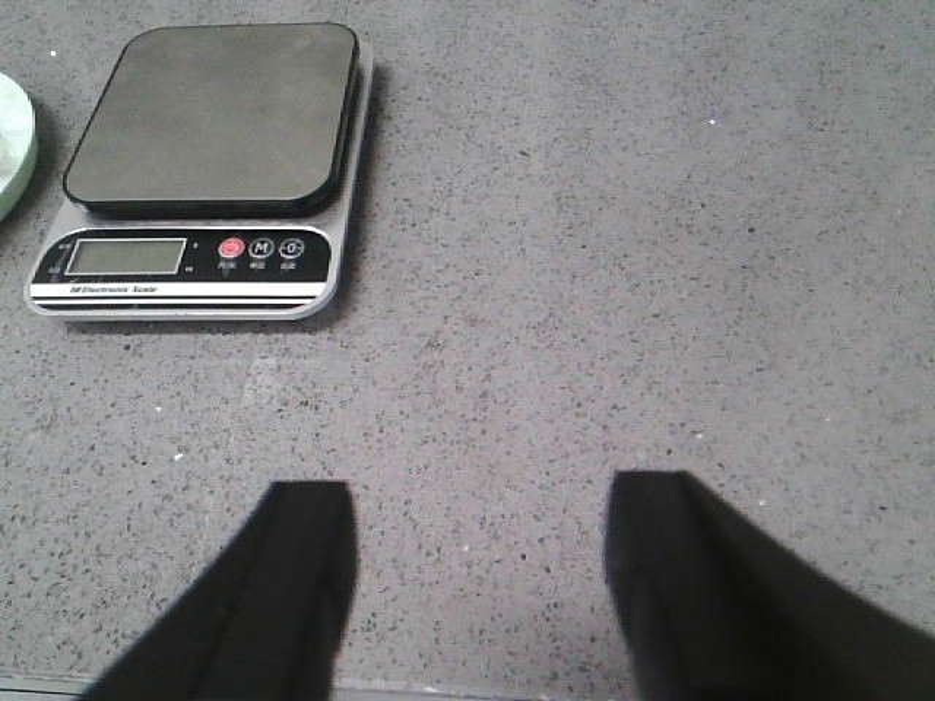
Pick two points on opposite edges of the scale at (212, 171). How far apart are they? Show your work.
Actual size ~ 14.2 cm
Edge pixels: (66, 173), (356, 171)
Apparent size = sqrt((356 - 66)**2 + (173 - 171)**2) = 290 px
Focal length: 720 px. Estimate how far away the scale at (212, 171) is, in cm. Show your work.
Depth = focal length * actual size / apparent size = 720 * 14.2 / 290 = 35.3 cm
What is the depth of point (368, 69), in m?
0.42
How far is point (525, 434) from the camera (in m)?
0.31
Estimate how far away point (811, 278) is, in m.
0.34
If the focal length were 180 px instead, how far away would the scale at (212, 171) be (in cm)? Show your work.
Depth = focal length * actual size / apparent size = 180 * 14.2 / 290 = 8.8 cm
